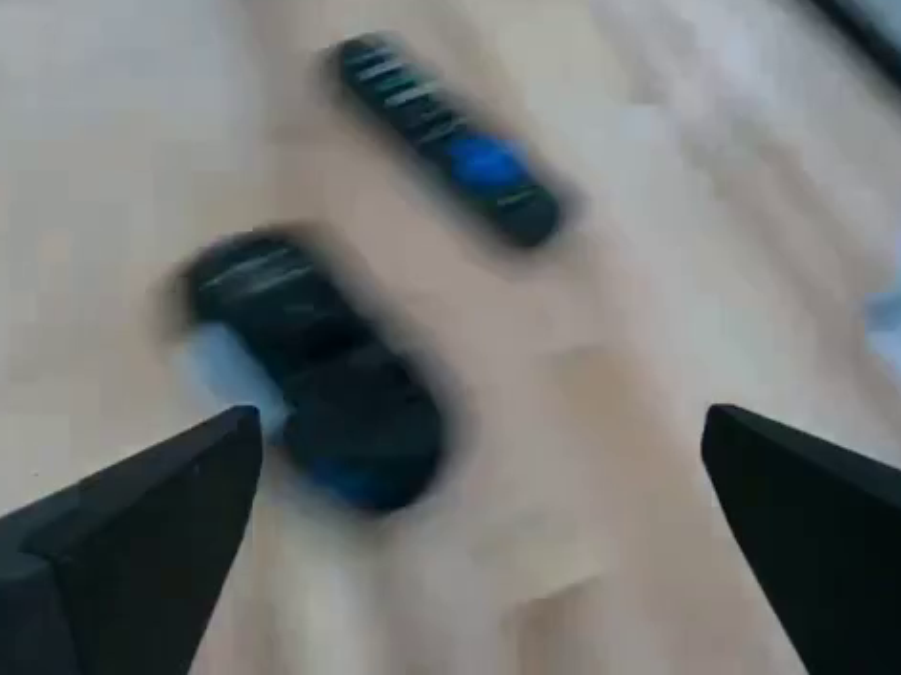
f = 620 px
Pulling a blind down over this picture from the top, which disappears first: the black remote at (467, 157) or the black computer mouse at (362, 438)? Format: JSON
Answer:
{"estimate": "the black remote"}
Suppose a sound pulse were emitted from the camera. Which would it hit sooner, the black computer mouse or the black remote? Format: JSON
Answer:
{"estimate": "the black computer mouse"}
With a dark bar growing down from the image's top, would the black remote stay uncovered longer than the black computer mouse? Format: JSON
Answer:
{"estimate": "no"}
Would it be incorrect to say the black computer mouse sits farther from the lens than the black remote? Format: JSON
Answer:
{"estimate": "yes"}
